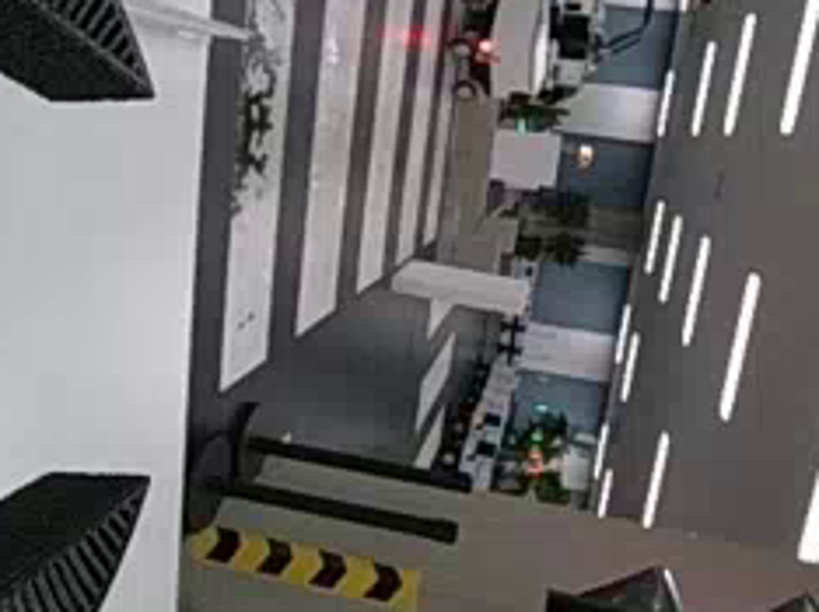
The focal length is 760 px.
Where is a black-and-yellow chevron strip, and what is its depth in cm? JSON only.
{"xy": [337, 575], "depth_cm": 249.2}
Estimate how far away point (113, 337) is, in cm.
58.5
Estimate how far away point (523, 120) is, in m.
9.416
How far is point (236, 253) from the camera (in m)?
2.587
